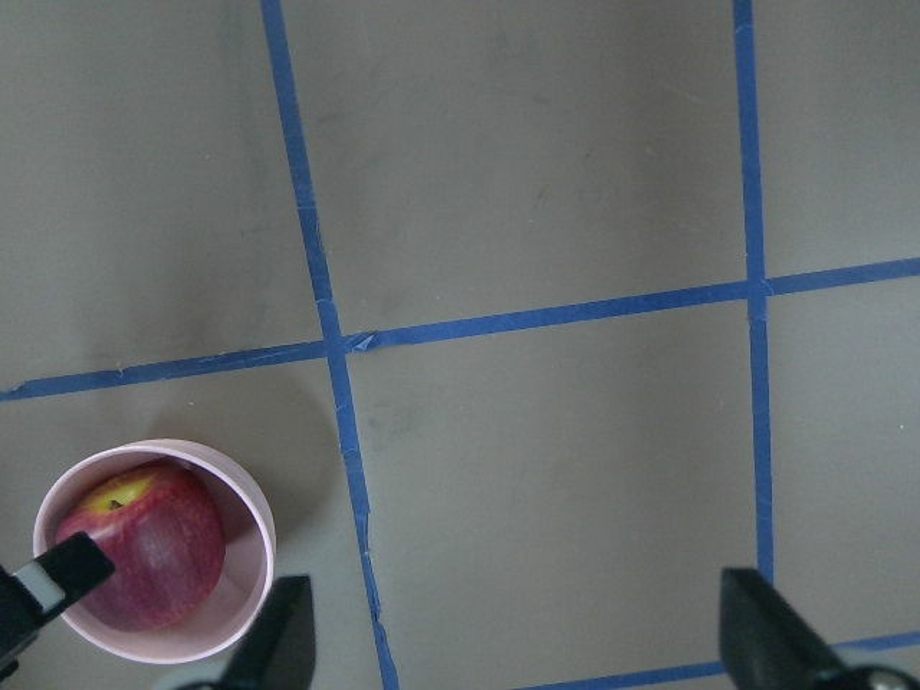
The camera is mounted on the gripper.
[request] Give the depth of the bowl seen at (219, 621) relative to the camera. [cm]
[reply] 35.4 cm.
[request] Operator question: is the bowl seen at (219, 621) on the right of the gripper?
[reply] No.
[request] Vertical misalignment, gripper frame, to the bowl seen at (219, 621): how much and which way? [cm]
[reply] Down 10.8 cm.
